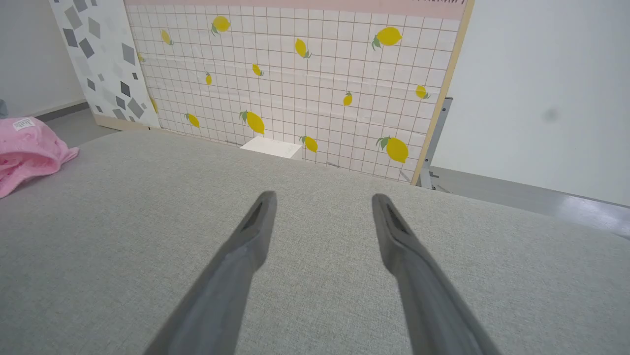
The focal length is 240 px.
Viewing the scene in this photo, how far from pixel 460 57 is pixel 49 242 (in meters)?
1.09

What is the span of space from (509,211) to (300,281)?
35.0 centimetres

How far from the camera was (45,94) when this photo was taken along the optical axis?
145.2cm

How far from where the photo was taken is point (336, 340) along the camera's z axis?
7.95 inches

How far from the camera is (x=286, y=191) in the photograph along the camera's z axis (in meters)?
0.37

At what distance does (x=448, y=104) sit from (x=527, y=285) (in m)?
0.80

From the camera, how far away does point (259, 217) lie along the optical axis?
9.4 centimetres

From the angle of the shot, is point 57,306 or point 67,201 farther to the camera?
point 67,201

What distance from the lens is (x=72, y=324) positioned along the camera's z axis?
0.20 metres

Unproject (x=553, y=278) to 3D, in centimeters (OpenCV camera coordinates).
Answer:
(26.9, 11.5, 26.4)

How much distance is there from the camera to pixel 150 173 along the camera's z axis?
0.39 metres

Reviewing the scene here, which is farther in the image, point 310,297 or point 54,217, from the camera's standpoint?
point 54,217

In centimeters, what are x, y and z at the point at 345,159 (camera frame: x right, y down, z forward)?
(12.2, -6.6, 97.8)

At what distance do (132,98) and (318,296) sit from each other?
142.7cm

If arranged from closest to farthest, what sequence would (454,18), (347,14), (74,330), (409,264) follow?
1. (409,264)
2. (74,330)
3. (454,18)
4. (347,14)

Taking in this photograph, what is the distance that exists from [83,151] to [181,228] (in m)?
0.36

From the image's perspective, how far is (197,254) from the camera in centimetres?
26.3

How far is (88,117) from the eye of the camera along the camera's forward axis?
1.53 meters

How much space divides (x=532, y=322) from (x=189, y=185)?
0.44 meters

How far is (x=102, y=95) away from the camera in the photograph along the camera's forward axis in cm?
126.0

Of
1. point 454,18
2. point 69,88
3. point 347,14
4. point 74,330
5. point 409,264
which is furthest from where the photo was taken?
point 69,88

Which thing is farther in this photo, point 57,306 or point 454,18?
point 454,18

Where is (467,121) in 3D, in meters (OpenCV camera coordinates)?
(0.578, -0.208, 0.921)
